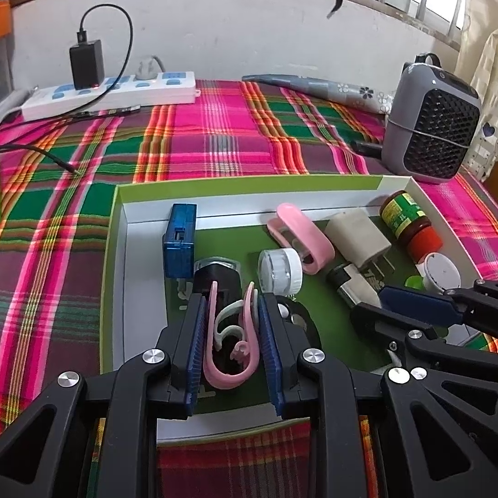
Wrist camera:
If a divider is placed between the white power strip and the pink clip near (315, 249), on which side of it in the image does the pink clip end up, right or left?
right
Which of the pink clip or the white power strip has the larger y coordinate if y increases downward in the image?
the pink clip
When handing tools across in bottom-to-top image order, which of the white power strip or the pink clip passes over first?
the pink clip
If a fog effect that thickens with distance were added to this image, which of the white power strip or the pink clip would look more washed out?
the white power strip
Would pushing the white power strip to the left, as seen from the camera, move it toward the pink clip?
no
